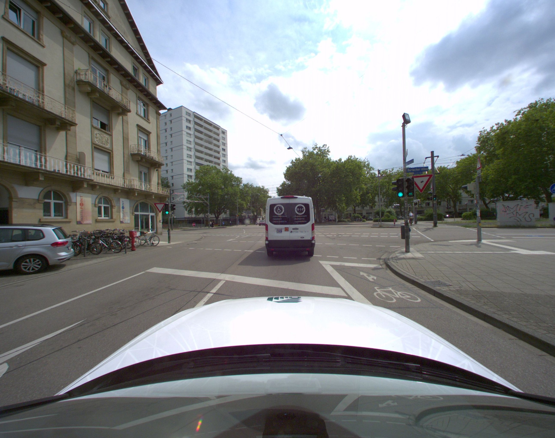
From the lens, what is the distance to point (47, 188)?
1289cm

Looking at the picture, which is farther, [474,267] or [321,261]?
[321,261]

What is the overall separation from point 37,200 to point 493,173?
6380 cm

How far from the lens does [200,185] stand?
73.4 m

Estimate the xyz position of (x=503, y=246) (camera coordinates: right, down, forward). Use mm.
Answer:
(9464, 1214, 8857)

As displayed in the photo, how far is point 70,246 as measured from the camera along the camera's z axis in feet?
26.7

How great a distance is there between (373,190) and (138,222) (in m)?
74.4

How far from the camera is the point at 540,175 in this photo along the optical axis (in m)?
34.3

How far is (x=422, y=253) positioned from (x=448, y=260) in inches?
65.2

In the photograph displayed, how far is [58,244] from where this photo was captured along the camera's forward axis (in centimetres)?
747

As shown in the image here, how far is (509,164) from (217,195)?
69.0 m

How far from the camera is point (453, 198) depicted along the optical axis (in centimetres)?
6664

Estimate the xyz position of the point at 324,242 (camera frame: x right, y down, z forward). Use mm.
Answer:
(2666, 1525, 12800)

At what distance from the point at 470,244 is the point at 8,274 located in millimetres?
18339

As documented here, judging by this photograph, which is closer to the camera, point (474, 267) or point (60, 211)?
point (474, 267)

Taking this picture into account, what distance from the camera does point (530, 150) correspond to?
3427cm

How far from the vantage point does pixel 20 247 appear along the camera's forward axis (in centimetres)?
688

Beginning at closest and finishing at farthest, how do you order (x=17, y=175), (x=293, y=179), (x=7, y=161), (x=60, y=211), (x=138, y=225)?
1. (x=7, y=161)
2. (x=17, y=175)
3. (x=60, y=211)
4. (x=138, y=225)
5. (x=293, y=179)

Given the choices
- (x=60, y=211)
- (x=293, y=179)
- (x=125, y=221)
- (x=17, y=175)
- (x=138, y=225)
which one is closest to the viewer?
(x=17, y=175)

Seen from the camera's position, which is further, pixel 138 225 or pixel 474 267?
pixel 138 225

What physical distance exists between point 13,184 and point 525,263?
72.5ft

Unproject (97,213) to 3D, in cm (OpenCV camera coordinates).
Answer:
(-1441, -30, 1628)

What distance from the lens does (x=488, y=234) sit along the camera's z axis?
44.8 ft
